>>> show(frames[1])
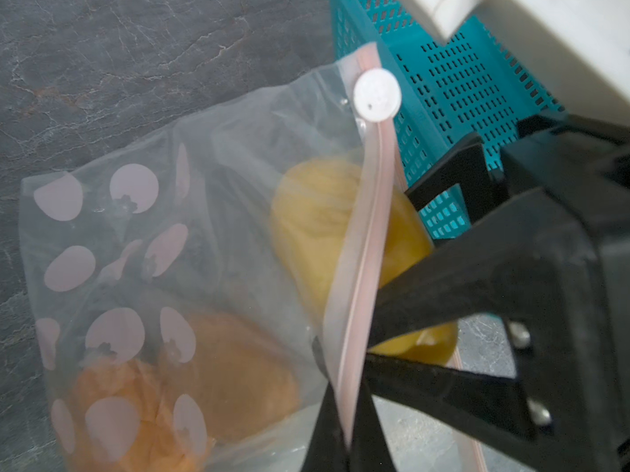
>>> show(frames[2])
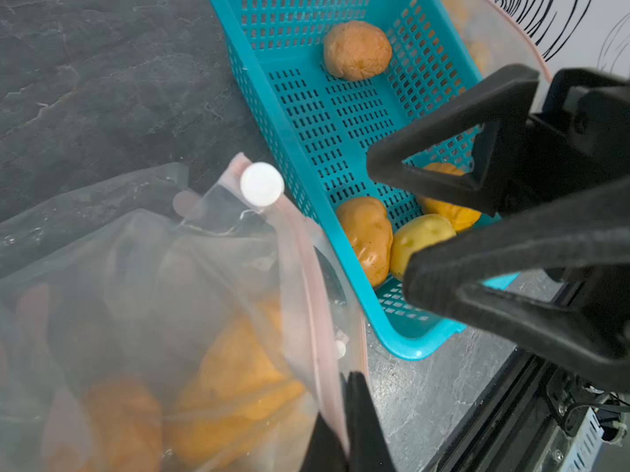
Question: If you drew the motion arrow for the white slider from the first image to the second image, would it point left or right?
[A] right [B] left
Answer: B

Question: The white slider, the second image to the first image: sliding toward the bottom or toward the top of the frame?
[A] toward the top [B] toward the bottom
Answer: A

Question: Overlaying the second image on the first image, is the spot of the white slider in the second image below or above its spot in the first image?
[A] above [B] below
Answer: B

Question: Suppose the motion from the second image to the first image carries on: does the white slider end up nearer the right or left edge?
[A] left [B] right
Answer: B

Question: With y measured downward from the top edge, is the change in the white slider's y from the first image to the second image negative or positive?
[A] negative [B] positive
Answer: B

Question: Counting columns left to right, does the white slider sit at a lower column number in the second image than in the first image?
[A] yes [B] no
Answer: A

